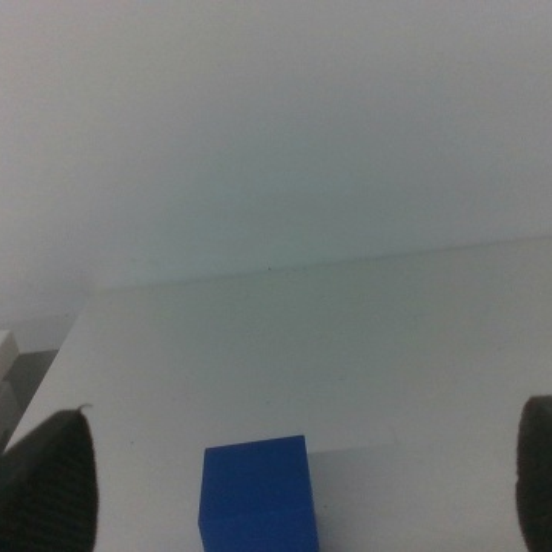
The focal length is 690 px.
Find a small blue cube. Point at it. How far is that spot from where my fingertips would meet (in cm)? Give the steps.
Where the fingertips would meet: pixel (312, 446), depth ~ 11.9 cm
Small blue cube: pixel (255, 505), depth ~ 30.6 cm
Forward = object depth - fingertip depth = 30.6 - 11.9 = 18.7 cm
Right of the fingertips ~ -2.0 cm
Down from the fingertips ~ 7.1 cm
Distance = sqrt(forward**2 + right**2 + down**2) = sqrt(18.7**2 + (-2.0)**2 + 7.1**2) = 20.1 cm
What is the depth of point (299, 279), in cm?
62.8
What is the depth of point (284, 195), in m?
0.615
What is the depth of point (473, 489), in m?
0.368
